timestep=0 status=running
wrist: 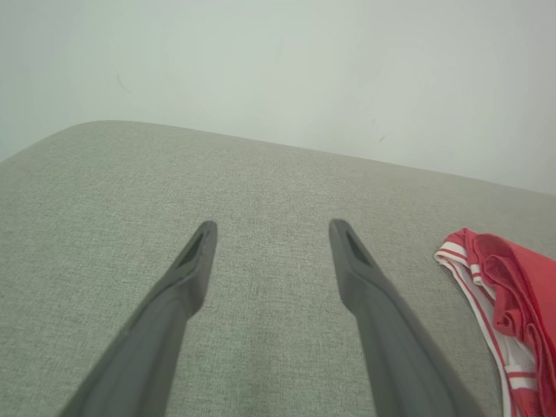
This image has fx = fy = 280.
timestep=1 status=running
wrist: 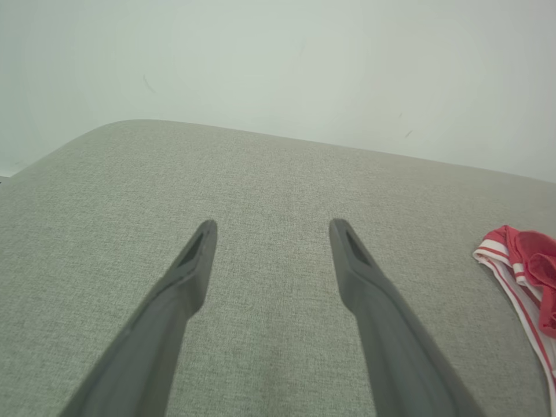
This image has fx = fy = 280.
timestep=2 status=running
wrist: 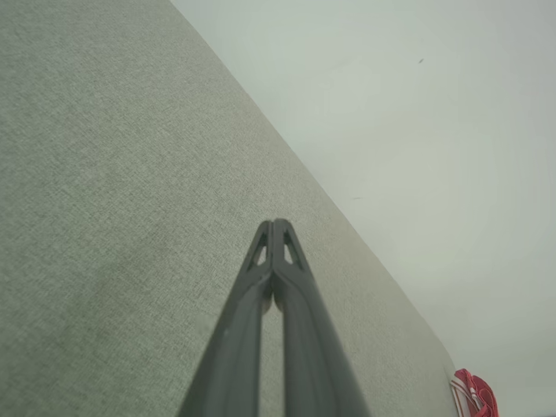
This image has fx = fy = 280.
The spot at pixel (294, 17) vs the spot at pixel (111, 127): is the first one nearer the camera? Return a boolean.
False
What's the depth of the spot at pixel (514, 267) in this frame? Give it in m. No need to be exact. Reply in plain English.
0.69 m or so.
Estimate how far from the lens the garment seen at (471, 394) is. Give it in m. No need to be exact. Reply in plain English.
Its depth is about 0.47 m.
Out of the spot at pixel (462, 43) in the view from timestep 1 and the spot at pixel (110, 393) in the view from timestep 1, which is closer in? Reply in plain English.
The spot at pixel (110, 393) in the view from timestep 1 is in front.
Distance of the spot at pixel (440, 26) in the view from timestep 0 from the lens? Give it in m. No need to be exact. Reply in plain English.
I'd say 0.53 m.
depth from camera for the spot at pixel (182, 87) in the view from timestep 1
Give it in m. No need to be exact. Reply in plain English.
Depth: 0.59 m.
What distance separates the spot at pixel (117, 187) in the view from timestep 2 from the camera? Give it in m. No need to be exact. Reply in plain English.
0.18 m or so.
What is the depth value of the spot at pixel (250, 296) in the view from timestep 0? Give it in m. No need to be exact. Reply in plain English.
Around 0.20 m.
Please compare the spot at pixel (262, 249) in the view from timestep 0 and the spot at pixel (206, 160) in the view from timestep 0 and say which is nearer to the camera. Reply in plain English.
Pretty sure it's the spot at pixel (262, 249) in the view from timestep 0.
